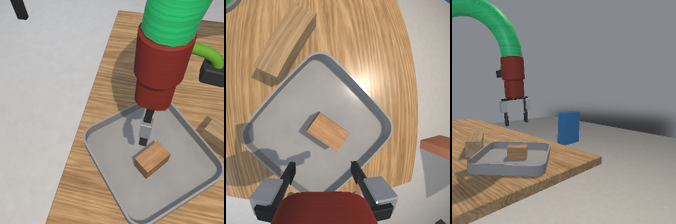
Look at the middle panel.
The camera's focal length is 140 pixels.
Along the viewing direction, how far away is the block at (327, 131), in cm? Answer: 22.5cm
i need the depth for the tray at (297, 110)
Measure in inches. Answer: 9.9in
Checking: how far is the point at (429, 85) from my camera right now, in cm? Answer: 129.4cm
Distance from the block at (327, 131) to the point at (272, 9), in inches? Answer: 12.0in
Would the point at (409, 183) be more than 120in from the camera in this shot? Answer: no
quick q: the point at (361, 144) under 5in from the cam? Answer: no
